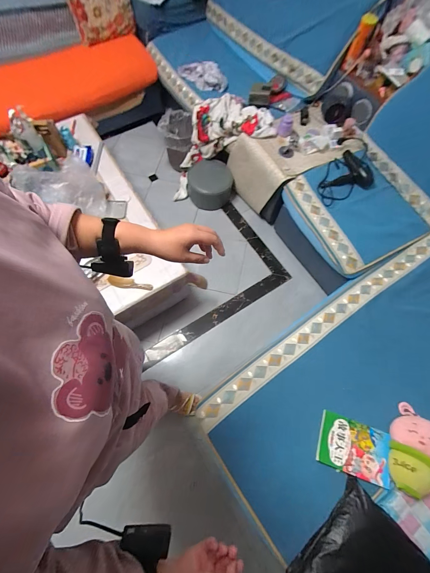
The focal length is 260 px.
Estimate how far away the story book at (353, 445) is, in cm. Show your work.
Edges: (316, 452), (392, 482)
Real size ≈ 29.7 cm
Size in the image = √((392 − 316)² + (482 − 452)²) = 82 px
Distance = focal length × real size / size in the image = 260 × 29.7 / 82 = 94.2 cm
